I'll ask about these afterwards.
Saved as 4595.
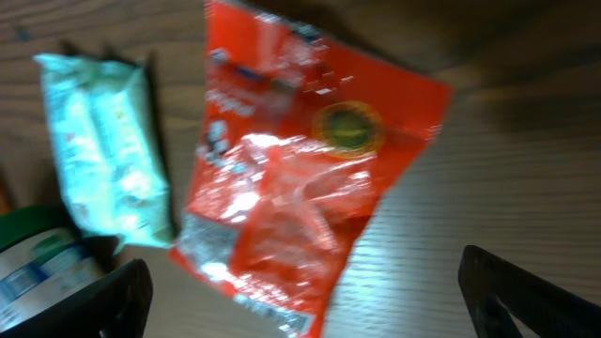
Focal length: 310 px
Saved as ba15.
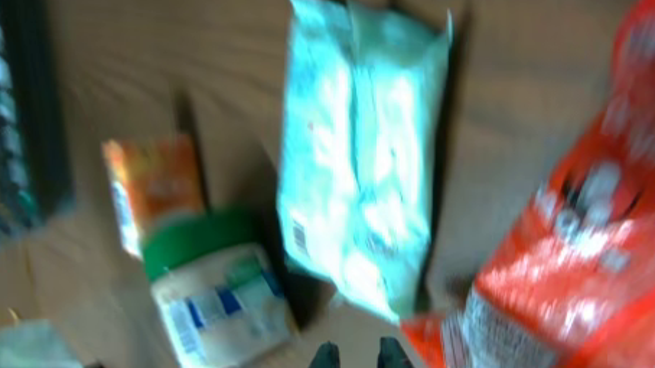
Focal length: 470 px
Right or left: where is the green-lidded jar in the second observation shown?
left
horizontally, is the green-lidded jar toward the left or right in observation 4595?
left
